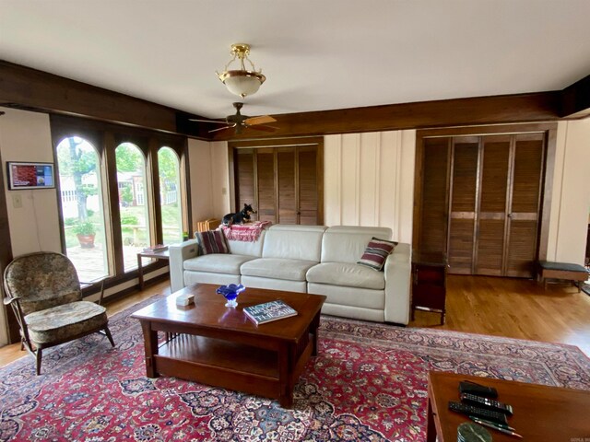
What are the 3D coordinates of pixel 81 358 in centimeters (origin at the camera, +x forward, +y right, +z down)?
(271, -176, 114)

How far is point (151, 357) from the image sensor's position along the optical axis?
7.87ft

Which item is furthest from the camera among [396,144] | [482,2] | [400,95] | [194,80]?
[396,144]

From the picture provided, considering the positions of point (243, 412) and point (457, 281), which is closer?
point (243, 412)

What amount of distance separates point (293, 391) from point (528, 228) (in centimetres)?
413

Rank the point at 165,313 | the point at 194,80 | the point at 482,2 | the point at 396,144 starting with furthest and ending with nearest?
the point at 396,144 > the point at 194,80 > the point at 165,313 > the point at 482,2

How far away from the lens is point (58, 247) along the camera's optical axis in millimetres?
3484

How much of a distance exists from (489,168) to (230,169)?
4.12 metres

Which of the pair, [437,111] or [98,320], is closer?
[98,320]

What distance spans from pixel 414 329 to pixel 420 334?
0.13 meters

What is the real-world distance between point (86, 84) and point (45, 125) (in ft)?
1.91

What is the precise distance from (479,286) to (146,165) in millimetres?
4918

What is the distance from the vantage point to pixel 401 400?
7.07ft

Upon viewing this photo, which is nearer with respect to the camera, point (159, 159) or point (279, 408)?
point (279, 408)

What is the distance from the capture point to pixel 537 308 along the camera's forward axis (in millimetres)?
3658

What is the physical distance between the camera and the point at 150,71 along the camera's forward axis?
3.05m

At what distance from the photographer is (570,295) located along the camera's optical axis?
13.2 feet

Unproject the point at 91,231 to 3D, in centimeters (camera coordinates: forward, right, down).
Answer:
(396, -245, 13)

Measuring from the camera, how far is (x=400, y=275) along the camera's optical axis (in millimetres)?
3137

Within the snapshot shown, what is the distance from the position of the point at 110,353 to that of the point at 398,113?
4.34m

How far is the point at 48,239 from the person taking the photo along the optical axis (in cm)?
338

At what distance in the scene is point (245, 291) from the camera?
290 centimetres

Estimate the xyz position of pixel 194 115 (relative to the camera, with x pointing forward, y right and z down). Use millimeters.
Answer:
(5203, -1585, -1673)
